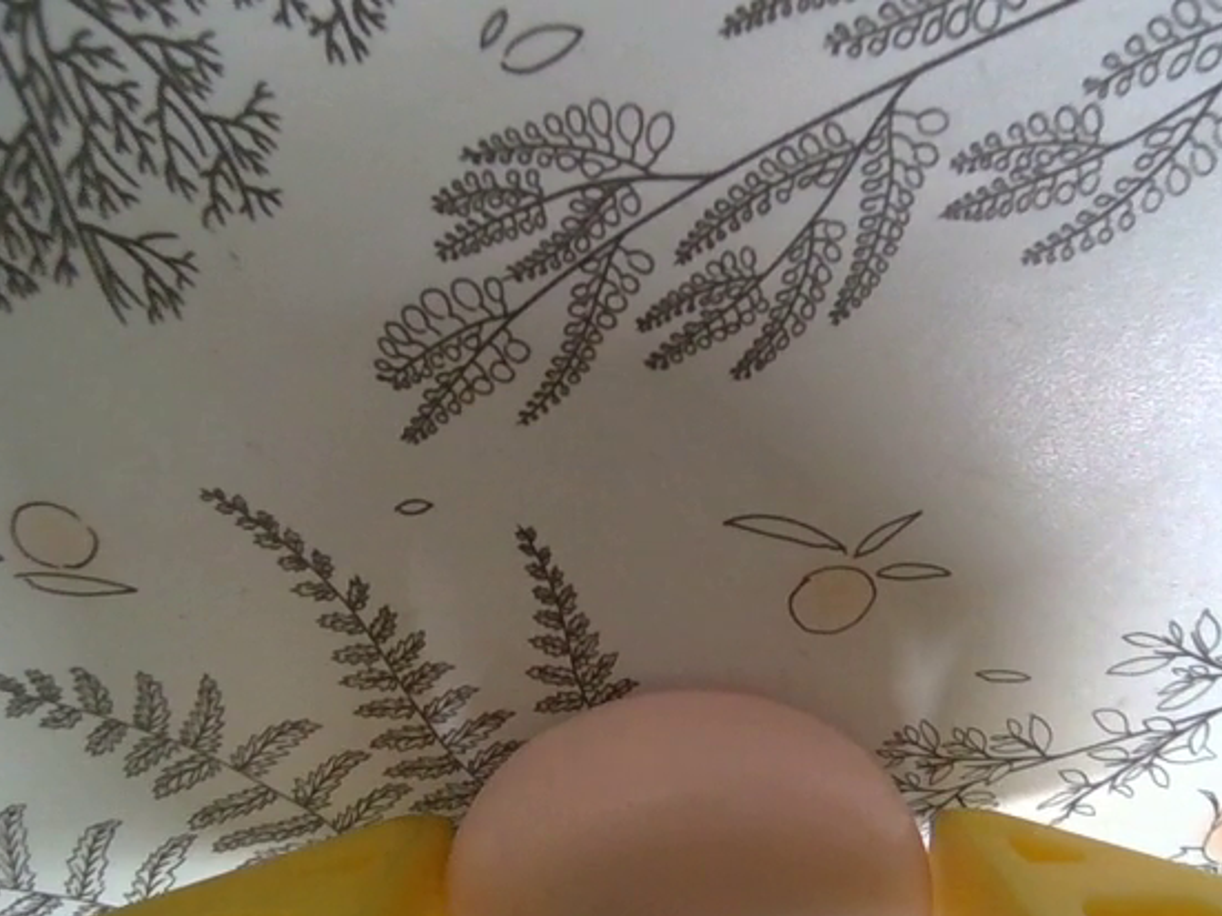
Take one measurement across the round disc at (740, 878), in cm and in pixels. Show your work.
Actual size ≈ 4.2 cm
Edge pixels: (451, 878), (928, 878)
Apparent size = 928 − 451 = 477 px
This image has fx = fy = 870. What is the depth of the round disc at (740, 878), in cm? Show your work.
Depth = focal length × actual size / apparent size = 870 × 4.2 / 477 = 7.7 cm
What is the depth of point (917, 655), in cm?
8.9
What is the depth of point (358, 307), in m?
0.07
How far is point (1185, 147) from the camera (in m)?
0.07
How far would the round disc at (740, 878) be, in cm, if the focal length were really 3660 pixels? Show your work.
Depth = focal length × actual size / apparent size = 3660 × 4.2 / 477 = 32.2 cm
